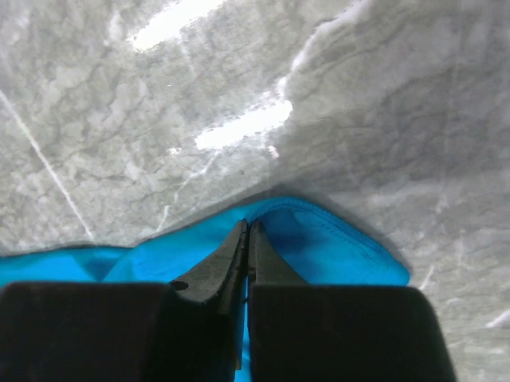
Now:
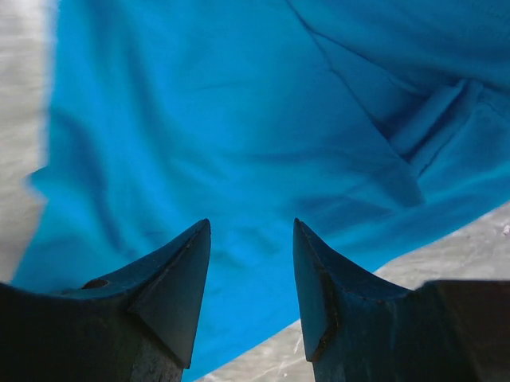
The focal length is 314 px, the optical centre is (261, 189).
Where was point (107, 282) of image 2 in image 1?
on the gripper
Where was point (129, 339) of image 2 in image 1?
on the gripper
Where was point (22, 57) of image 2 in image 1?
out of view
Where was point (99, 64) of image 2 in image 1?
out of view
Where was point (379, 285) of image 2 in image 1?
on the gripper
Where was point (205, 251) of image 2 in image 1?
on the gripper
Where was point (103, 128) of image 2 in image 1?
out of view
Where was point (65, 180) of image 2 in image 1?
out of view
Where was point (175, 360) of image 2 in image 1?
on the gripper
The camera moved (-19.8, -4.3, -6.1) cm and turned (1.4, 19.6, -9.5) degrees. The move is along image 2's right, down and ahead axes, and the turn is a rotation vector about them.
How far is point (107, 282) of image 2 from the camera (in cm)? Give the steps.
Match in image 1: it moves with the camera, so can't triangulate
Estimated depth: about 7.8 cm
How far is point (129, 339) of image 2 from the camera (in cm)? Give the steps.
Match in image 1: it moves with the camera, so can't triangulate
Estimated depth: about 6.2 cm
